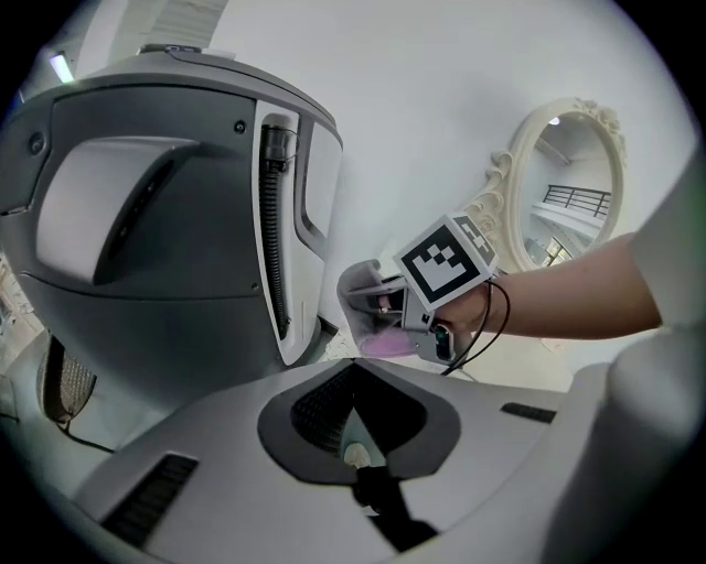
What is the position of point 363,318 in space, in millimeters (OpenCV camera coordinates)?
(16, 56, 235)

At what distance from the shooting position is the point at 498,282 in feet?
0.481

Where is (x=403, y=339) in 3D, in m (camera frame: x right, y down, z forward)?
(0.074, 0.087, 0.227)

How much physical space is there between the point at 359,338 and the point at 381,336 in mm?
33

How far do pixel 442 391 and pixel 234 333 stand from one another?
1.070 feet

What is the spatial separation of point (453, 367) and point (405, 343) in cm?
7.4

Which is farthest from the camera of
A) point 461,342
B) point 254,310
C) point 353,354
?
point 353,354

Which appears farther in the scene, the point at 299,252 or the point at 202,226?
the point at 299,252

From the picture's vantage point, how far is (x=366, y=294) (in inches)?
8.66

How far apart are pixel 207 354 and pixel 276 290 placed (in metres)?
0.183

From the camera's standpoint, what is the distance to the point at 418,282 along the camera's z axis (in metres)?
0.148

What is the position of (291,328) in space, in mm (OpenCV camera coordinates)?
(-184, 151, 482)

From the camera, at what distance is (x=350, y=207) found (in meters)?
0.621

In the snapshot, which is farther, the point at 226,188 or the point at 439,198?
the point at 439,198

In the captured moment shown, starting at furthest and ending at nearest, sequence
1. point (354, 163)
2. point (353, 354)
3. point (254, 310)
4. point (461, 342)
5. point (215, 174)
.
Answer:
point (354, 163), point (353, 354), point (254, 310), point (461, 342), point (215, 174)

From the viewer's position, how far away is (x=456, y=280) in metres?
0.127

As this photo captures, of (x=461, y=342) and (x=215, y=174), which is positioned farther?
(x=461, y=342)

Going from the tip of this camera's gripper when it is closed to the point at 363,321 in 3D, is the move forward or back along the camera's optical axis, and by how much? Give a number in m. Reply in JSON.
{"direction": "forward", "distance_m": 0.123}

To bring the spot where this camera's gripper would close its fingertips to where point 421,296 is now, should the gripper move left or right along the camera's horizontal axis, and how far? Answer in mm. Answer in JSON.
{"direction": "right", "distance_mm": 57}

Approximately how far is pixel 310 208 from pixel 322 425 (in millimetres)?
346

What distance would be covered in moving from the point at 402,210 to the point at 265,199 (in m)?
0.471

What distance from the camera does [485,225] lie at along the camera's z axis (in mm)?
416

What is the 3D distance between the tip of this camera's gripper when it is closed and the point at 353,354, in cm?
24.7

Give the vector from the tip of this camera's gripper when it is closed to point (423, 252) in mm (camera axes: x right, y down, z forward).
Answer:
(55, -78, 31)

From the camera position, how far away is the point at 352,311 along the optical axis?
0.823ft

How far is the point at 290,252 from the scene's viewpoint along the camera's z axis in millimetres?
316

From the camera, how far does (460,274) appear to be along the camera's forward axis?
124 millimetres
